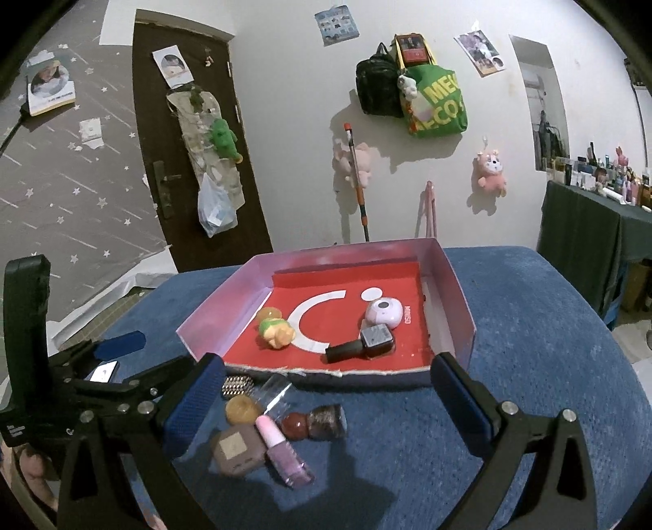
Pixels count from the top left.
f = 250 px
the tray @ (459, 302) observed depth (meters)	0.228
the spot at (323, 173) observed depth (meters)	1.379
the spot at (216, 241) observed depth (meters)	1.196
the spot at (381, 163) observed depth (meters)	1.252
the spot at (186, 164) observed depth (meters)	0.959
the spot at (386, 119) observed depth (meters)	1.114
